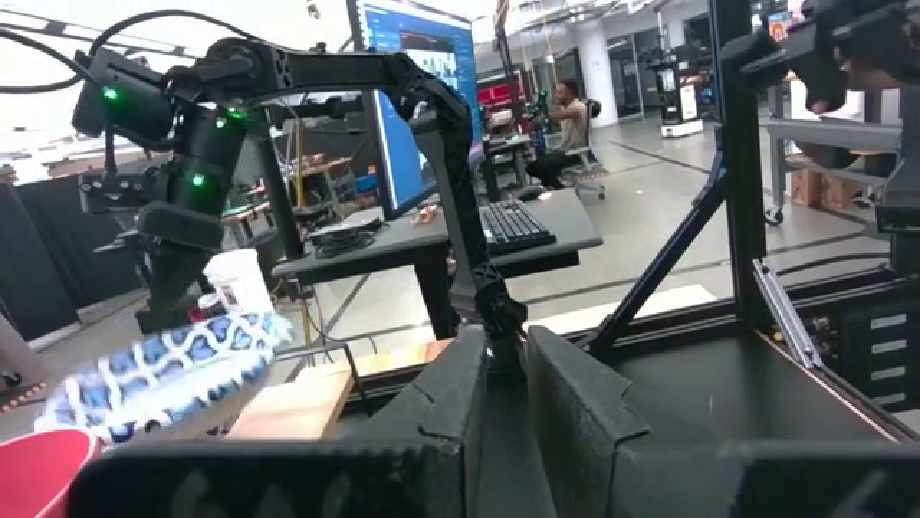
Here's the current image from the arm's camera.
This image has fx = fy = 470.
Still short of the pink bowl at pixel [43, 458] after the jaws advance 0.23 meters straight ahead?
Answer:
no
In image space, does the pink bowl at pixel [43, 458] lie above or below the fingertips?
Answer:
In the shot, the pink bowl at pixel [43, 458] is below the fingertips.
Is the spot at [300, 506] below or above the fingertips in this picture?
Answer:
The spot at [300, 506] appears below the fingertips in the picture.
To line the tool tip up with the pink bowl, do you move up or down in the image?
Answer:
Down, in the image.
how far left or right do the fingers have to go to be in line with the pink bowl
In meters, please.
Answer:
About 0.255 meters to the left.
